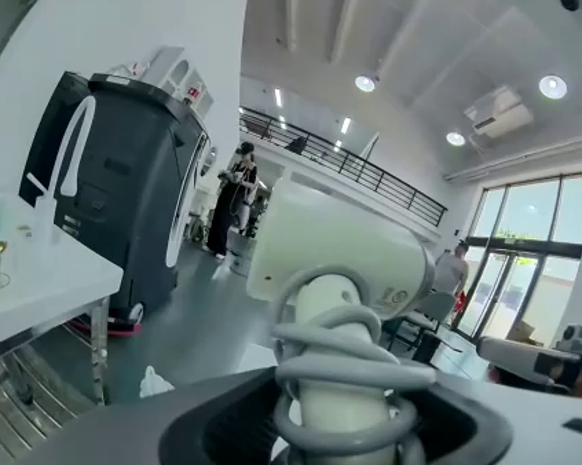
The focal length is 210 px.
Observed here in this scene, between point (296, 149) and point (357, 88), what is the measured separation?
9.470 feet

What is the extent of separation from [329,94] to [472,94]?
4.320 meters

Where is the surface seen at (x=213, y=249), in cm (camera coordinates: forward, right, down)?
(282.3, -104.5, 21.3)

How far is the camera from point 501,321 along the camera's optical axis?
8.721ft

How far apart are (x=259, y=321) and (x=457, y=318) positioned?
17.117ft

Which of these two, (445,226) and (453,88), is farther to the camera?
(445,226)

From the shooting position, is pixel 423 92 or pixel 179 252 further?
pixel 423 92

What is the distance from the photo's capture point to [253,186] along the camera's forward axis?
9.079 feet

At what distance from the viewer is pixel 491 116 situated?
3.054 m

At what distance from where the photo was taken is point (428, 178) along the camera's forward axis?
6.280m

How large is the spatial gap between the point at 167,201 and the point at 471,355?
171.29 inches

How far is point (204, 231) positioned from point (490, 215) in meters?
6.871

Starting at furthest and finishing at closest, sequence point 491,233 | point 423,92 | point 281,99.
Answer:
1. point 281,99
2. point 423,92
3. point 491,233

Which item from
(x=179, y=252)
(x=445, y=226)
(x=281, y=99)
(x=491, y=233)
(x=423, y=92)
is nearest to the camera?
(x=179, y=252)

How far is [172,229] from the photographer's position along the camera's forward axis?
1.086 m

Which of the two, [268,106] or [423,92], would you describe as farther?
[268,106]

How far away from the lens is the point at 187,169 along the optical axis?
3.409ft

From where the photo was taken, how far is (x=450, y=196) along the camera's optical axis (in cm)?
616.4

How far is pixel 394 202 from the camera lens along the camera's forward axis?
235.30 inches

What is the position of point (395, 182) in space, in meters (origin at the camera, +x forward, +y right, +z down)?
(6.365, 3.407, -1.793)

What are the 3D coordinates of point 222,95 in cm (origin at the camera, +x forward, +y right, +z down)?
(294.2, -108.6, -204.8)

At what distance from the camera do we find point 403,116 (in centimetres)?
605.8

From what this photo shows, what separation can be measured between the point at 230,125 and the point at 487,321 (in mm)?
6664
